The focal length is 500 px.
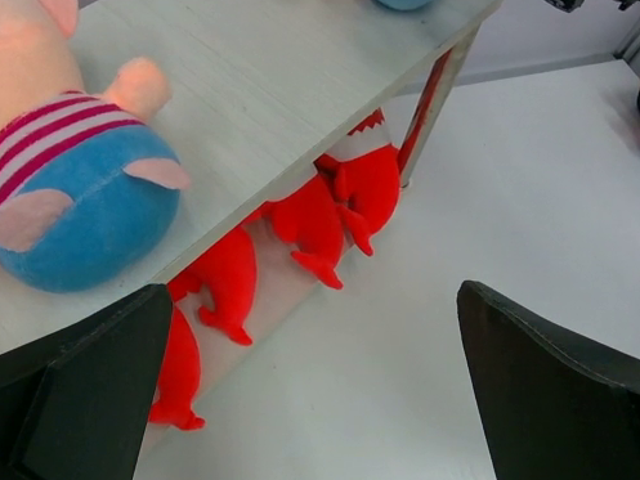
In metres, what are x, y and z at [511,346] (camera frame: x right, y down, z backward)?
(0.042, 0.023, -0.110)

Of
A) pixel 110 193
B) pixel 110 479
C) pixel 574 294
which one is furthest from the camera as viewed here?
pixel 574 294

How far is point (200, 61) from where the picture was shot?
1.097 feet

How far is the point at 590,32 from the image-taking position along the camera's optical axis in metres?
0.892

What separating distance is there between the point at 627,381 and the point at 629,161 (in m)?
0.879

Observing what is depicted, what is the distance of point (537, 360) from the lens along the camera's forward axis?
0.097 m

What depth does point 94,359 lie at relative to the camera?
0.100m

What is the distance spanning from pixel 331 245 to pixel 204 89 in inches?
10.78

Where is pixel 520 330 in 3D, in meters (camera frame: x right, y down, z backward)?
(0.042, 0.019, -0.105)

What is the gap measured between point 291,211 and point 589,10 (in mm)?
663

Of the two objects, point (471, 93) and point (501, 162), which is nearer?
point (501, 162)

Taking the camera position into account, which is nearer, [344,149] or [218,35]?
[218,35]

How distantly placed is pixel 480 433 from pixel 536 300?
0.627ft

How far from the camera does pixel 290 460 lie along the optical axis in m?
0.543

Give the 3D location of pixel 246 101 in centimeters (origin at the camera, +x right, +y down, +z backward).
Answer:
(-4.7, -9.0, -32.2)

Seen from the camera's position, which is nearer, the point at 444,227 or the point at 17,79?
the point at 17,79

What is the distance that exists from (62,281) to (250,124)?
0.495ft

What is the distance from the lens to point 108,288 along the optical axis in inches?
9.83

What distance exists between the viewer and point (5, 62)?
204 millimetres

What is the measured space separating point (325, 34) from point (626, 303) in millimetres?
574

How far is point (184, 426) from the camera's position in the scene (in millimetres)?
462

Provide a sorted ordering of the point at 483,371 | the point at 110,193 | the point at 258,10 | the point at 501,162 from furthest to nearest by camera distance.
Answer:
the point at 501,162 → the point at 258,10 → the point at 110,193 → the point at 483,371

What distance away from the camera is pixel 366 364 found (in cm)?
60.3
